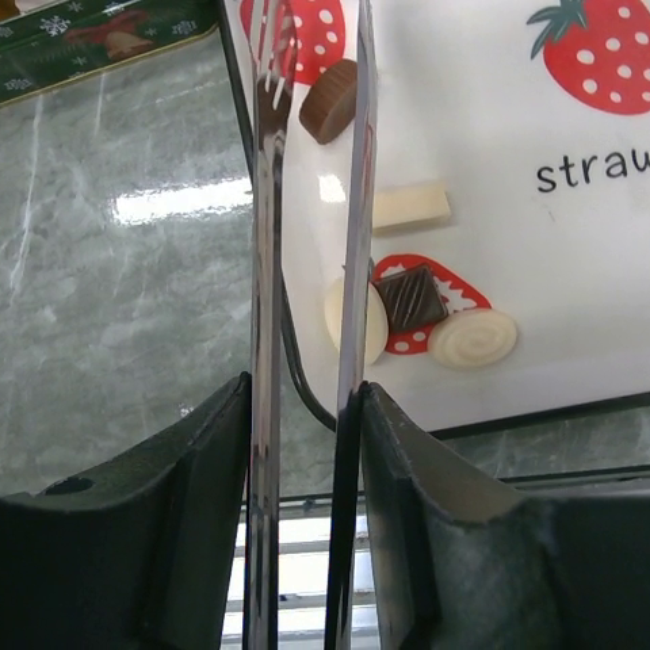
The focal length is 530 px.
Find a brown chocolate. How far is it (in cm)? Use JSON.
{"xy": [327, 111], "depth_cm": 22.6}
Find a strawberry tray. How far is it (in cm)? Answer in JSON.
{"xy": [589, 129], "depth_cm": 22.9}
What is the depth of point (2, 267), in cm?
26.3
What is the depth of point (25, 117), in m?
0.254
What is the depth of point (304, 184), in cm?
24.2
